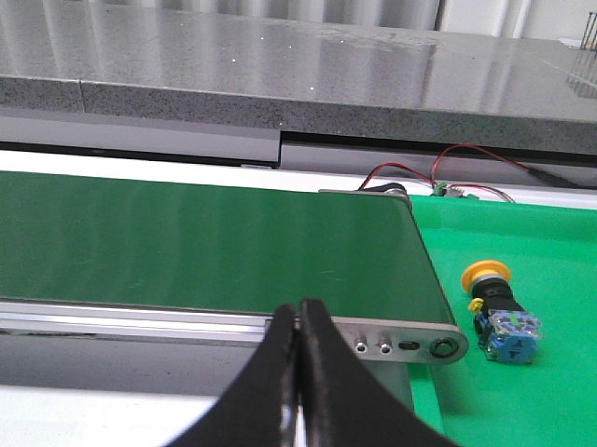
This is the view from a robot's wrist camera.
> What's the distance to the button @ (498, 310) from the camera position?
about 320 mm
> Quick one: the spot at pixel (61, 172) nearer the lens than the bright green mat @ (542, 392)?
no
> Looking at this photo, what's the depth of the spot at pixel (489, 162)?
about 547 mm
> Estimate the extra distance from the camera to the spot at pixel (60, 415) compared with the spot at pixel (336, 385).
about 193 mm
